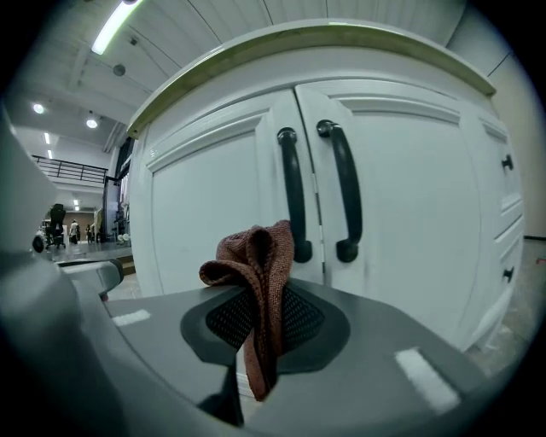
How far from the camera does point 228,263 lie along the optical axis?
86 millimetres

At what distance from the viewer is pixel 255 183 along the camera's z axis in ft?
0.41

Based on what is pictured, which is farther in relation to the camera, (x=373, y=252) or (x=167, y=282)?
(x=167, y=282)

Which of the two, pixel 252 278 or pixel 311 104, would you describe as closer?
pixel 252 278

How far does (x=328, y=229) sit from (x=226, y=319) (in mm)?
97

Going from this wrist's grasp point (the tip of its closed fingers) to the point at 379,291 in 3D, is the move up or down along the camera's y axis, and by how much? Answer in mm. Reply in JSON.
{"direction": "down", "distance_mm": 19}

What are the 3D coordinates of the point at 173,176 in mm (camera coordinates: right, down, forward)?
(-143, -56, 156)

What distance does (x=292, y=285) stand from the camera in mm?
85

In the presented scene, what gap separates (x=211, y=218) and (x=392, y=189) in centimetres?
18.4

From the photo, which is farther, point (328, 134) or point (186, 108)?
point (186, 108)

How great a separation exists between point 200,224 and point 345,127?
18.4 centimetres

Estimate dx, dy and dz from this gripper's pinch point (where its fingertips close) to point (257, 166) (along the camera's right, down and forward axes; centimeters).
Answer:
(-0.8, -10.1, 1.7)

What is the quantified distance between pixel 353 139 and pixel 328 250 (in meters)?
0.10

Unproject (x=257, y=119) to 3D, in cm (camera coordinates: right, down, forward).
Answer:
(-1.7, -10.5, 12.2)

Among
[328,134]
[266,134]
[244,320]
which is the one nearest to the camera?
[244,320]

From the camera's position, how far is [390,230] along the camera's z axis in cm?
9.0

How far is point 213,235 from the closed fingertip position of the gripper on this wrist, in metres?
0.07

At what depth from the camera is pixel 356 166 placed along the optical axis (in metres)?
0.10

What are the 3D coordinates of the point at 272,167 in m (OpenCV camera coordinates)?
(0.000, -0.044, 0.117)

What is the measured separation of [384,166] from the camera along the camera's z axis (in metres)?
0.09

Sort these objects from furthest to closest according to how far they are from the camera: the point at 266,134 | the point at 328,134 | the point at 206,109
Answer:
the point at 206,109 → the point at 266,134 → the point at 328,134

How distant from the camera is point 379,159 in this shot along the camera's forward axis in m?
0.09

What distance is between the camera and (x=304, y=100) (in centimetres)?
10.7

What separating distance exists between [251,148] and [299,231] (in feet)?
0.33

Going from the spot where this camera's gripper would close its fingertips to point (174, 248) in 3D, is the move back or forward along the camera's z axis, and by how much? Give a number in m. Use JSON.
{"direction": "forward", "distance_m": 0.046}

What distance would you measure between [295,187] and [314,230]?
0.137 ft

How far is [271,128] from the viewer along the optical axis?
11.7 centimetres
